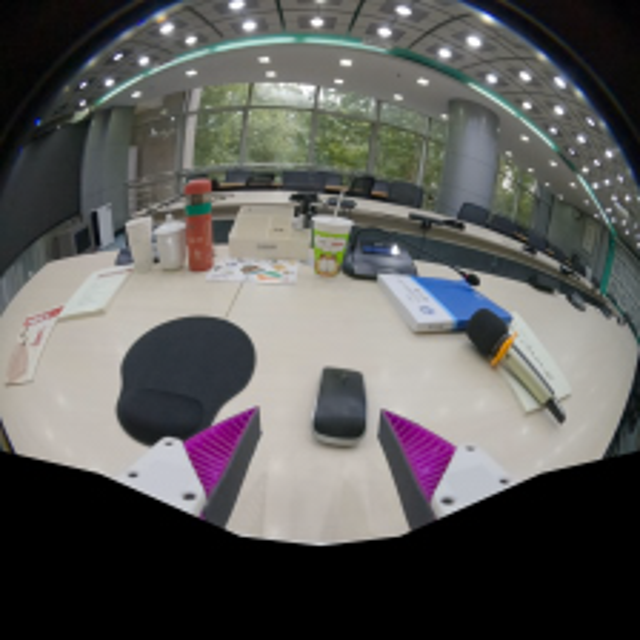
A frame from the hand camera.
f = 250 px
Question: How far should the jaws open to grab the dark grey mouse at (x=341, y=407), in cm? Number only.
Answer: 4.9

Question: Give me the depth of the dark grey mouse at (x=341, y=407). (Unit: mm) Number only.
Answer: 251

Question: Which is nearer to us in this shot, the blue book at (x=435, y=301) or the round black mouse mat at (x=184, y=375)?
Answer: round black mouse mat

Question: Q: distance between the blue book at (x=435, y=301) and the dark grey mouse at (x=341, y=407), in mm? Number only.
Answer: 349

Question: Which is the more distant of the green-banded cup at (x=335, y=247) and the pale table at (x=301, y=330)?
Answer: green-banded cup

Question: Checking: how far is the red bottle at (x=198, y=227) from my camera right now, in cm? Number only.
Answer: 49.9

